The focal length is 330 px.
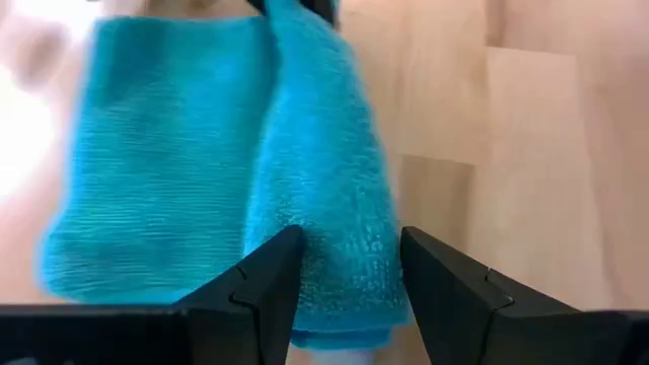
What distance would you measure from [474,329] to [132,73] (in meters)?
0.157

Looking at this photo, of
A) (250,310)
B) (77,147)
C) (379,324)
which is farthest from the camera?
(77,147)

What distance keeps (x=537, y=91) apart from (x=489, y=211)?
6.5cm

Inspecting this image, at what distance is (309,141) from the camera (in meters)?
0.117

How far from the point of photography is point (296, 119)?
0.395 ft

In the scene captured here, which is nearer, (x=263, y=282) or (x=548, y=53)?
(x=263, y=282)

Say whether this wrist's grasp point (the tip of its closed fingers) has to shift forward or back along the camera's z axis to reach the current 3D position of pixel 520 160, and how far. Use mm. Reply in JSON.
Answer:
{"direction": "forward", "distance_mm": 27}

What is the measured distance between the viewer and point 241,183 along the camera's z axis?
0.128 meters

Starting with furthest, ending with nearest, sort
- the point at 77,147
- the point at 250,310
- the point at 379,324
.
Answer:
the point at 77,147
the point at 379,324
the point at 250,310

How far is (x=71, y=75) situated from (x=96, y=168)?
0.210 feet

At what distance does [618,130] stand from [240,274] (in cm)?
16.7

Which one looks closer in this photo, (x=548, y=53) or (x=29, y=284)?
(x=29, y=284)

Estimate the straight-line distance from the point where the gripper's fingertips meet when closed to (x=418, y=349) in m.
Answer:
0.043

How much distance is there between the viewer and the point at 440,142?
14.0 centimetres

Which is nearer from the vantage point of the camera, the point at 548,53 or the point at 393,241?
the point at 393,241

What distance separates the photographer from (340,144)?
0.116 meters

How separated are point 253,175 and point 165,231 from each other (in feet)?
0.124

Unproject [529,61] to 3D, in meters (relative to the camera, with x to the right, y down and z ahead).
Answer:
(0.097, -0.059, 0.155)

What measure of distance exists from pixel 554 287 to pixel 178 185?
145 millimetres

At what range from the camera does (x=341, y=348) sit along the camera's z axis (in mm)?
106

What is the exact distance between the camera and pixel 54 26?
0.551 feet

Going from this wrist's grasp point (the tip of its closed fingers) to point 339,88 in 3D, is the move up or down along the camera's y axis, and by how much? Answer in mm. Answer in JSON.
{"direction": "up", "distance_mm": 56}

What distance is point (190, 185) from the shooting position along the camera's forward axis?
12.7cm

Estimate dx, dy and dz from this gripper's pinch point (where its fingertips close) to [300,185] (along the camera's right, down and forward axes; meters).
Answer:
(-0.019, -0.019, 0.002)

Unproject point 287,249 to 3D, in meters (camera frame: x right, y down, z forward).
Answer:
(-0.010, 0.016, 0.084)

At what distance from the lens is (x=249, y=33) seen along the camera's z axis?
149 millimetres

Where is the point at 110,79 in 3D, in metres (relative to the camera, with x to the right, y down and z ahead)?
(-0.093, -0.045, 0.139)
